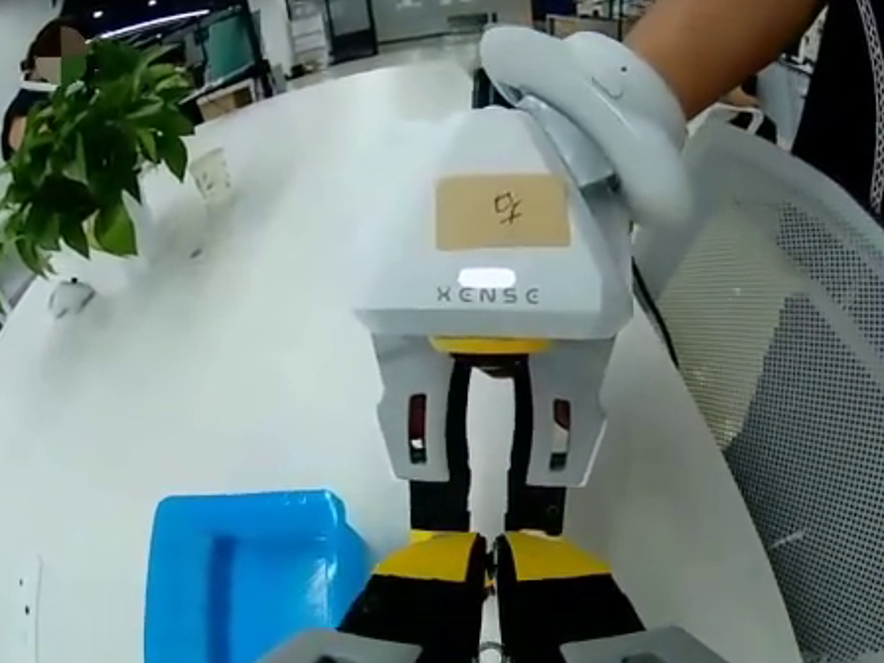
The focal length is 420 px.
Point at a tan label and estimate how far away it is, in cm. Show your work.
Location: (500, 210)
Edges: (437, 212), (567, 212)
Size in pixels = 567 - 437 = 130 px
Physical size: about 2.6 cm
Depth = focal length * physical size / size in pixels = 420 * 2.6 / 130 = 8.4 cm
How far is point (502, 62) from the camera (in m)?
0.081
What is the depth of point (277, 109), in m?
1.019
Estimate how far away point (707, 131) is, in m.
0.264
